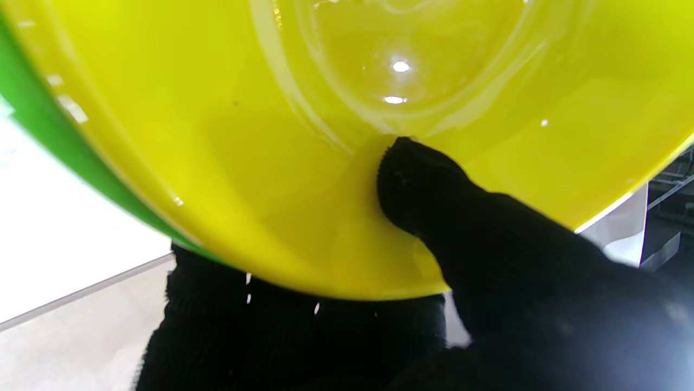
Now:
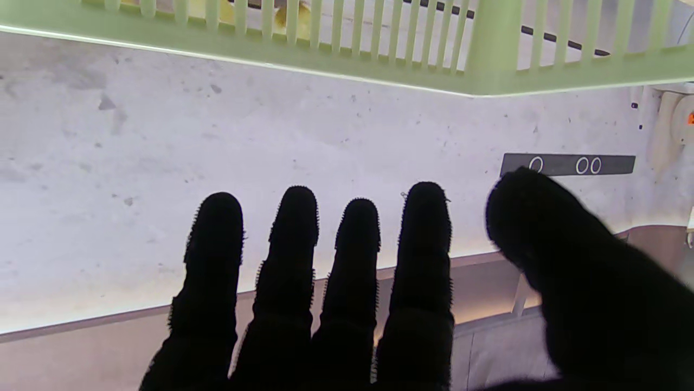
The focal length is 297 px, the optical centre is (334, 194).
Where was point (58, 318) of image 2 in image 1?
[88, 282]
